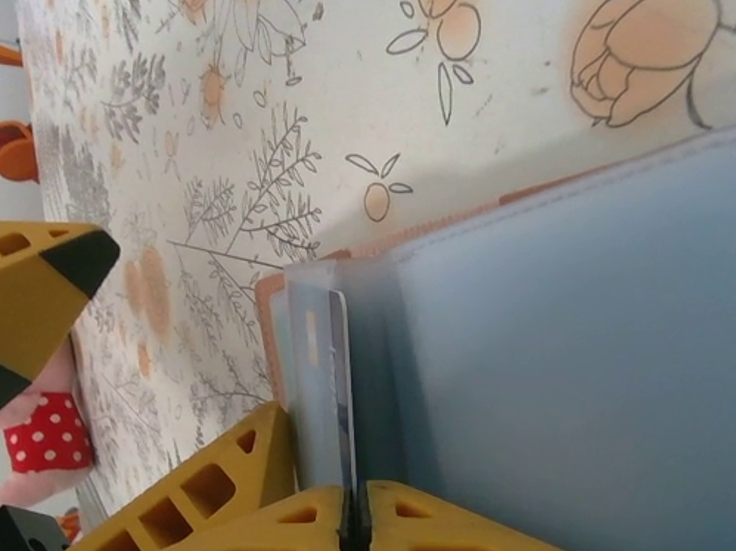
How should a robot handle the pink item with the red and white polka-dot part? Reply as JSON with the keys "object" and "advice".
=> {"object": "pink item with a red and white polka-dot part", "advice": "Grip it gently around the middle and lift it slowly so it is not squashed or dropped."}
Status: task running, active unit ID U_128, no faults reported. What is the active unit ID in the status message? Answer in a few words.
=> U_128
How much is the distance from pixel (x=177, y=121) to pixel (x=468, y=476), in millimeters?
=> Straight line: 171 millimetres.
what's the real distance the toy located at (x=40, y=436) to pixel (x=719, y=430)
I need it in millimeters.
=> Somewhere around 538 millimetres.
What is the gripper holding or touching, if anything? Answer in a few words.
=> A thin plastic card
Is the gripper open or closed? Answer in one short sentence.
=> The gripper is closed, with its fingertips pressed together.
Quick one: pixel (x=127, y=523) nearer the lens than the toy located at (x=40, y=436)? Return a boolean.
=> True
